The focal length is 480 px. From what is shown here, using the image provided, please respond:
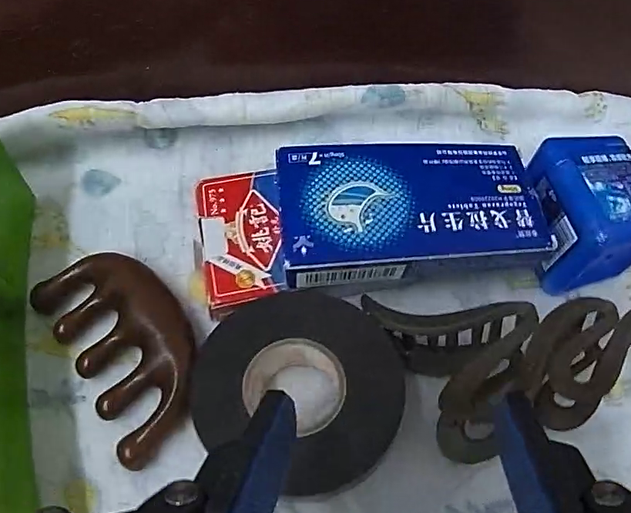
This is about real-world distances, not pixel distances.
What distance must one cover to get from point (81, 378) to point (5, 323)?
40 millimetres

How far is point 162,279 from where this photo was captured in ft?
0.640

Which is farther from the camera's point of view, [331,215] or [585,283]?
[585,283]

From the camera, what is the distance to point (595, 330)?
0.141m

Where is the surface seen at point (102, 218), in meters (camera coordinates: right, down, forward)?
(-0.102, -0.019, 0.208)

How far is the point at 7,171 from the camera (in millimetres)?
180

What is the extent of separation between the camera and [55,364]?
0.175 metres

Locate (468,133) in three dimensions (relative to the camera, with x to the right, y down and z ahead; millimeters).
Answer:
(82, -68, 242)

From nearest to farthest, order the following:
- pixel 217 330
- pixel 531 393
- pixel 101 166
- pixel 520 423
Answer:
pixel 520 423, pixel 531 393, pixel 217 330, pixel 101 166

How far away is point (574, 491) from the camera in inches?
2.77

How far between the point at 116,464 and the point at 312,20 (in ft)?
0.653

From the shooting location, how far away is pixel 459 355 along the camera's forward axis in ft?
0.529

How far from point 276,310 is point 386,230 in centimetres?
4.9

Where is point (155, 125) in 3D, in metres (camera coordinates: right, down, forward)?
(-0.078, -0.061, 0.210)

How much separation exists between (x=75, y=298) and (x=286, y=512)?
12.3cm

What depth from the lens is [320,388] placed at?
0.515 ft

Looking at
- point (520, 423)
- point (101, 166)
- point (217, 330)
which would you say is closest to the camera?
point (520, 423)

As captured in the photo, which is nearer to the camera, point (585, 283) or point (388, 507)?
point (388, 507)

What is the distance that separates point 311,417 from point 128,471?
0.077 meters

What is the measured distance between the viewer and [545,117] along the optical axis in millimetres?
240

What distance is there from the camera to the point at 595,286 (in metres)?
0.203

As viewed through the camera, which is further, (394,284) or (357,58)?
(357,58)

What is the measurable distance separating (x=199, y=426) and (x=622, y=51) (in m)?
0.281
